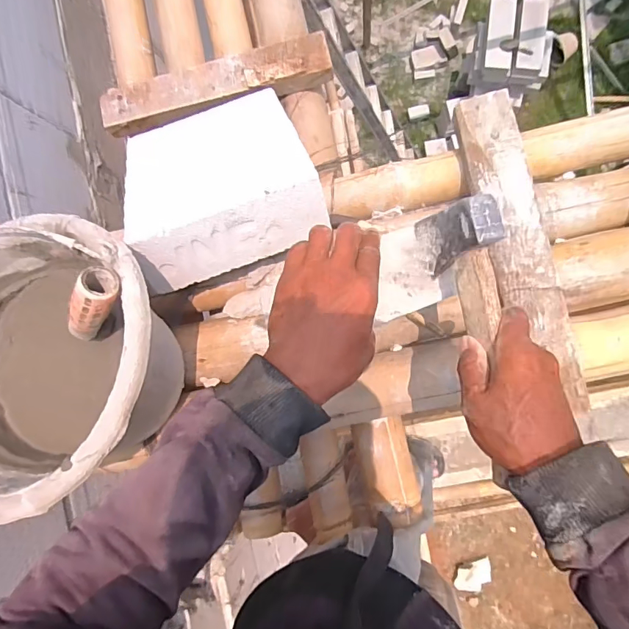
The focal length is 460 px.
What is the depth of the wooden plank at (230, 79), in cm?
60.5
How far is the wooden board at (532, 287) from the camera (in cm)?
47.6
